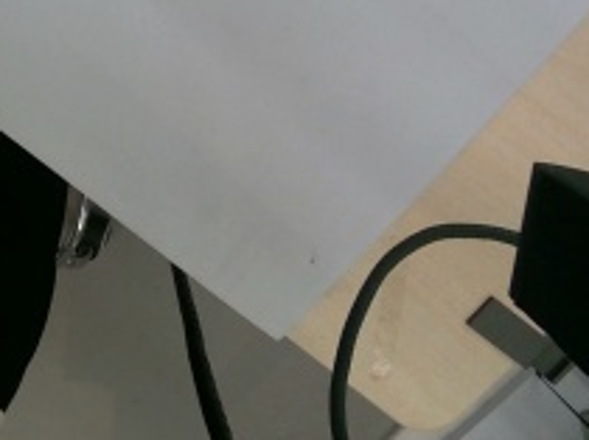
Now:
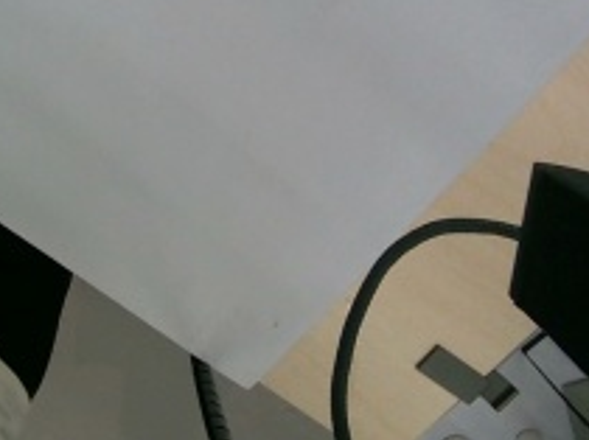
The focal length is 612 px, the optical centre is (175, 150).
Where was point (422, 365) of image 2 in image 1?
[473, 320]
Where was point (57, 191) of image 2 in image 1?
[68, 94]
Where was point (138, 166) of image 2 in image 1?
[162, 65]
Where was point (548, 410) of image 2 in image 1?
[565, 439]
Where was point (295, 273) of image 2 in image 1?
[336, 198]
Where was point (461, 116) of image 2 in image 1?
[526, 15]
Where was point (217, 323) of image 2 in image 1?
[245, 258]
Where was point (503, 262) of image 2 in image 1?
hidden
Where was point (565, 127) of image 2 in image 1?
out of view
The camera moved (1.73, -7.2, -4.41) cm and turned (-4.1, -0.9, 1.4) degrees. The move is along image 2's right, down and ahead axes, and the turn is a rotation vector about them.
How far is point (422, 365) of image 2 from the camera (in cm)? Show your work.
Same point in image 1: (473, 320)
Lens distortion: small
Corrected for the turn = (473, 320) rotated by (4.1, 0.9, -1.4) degrees = (483, 267)
Disparity in y = 267 − 365 = -98 px
Pixels from centre = 267 − 150 = 117 px
Depth = (focal length × move down − pixels from centre × move ahead) ÷ disparity = (612 × (-7.2) − 117 × (-4.41)) ÷ (-98) = (-4406.4 − (-515.97)) ÷ (-98) = -3890.43 ÷ (-98) = 39.7 cm
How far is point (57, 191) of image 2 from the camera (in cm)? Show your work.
Same point in image 1: (68, 94)
Lens distortion: small
Corrected for the turn = (68, 94) rotated by (4.1, 0.9, -1.4) degrees = (75, 52)
Disparity in y = 52 − 191 = -139 px
Pixels from centre = 52 − 150 = -98 px
Depth = (focal length × move down − pixels from centre × move ahead) ÷ disparity = (612 × (-7.2) − (-98) × (-4.41)) ÷ (-139) = (-4406.4 − 432.18) ÷ (-139) = -4838.58 ÷ (-139) = 34.8 cm
